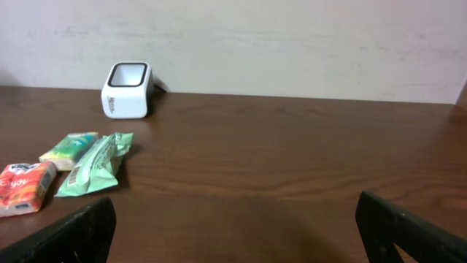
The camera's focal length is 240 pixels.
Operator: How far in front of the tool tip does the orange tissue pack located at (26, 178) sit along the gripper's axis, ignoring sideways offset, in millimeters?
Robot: About 170 millimeters, forward only.
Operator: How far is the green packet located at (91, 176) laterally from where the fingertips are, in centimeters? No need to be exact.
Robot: I'd say 18 centimeters to the left.
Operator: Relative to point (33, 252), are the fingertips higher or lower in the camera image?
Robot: In the camera image, the fingertips appear higher than point (33, 252).
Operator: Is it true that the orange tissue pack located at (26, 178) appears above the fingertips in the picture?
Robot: Yes.
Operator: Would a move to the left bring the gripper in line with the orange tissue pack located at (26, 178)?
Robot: yes
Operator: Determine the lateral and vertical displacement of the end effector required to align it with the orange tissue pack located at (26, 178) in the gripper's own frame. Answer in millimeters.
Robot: The gripper should go 259 millimeters to the left and 107 millimeters down.
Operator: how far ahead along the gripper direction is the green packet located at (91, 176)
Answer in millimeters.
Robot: 174 millimeters more.
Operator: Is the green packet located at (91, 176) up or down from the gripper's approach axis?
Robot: To aim directly at the green packet located at (91, 176), the end effector must shift, in its own frame, down.
